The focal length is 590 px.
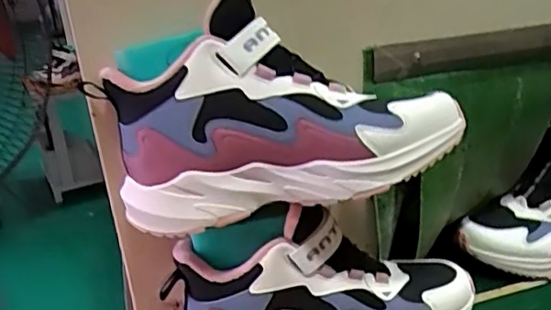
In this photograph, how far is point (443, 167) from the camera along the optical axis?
56.1 cm

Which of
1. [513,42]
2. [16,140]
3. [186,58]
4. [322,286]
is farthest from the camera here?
[16,140]

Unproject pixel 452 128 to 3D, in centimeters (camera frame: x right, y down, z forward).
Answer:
(12.4, -1.8, 41.8)

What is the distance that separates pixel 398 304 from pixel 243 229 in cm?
14.0

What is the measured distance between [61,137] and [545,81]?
225.1 cm

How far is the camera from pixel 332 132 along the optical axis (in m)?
0.405

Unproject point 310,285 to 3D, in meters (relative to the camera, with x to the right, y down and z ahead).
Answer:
(0.027, 0.101, 0.452)

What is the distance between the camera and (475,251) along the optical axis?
62.2 cm

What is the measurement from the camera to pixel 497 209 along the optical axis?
66.6 cm

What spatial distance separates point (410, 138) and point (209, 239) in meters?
0.168

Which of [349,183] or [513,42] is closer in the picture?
[349,183]

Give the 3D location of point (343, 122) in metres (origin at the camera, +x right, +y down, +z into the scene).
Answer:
(0.046, -0.022, 0.404)

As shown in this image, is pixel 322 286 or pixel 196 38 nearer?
pixel 196 38

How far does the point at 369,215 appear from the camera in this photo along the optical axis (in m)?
0.552

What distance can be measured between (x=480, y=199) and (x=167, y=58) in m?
0.379

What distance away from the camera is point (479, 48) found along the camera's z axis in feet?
1.727

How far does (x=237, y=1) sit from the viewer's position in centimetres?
41.7

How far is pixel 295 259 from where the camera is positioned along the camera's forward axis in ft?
1.465

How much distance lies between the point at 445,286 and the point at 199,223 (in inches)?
8.51

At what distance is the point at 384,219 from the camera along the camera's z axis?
0.549m

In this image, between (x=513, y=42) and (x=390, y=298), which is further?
(x=513, y=42)

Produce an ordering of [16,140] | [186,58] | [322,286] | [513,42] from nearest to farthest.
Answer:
[186,58]
[322,286]
[513,42]
[16,140]

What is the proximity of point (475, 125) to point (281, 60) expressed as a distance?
8.98 inches
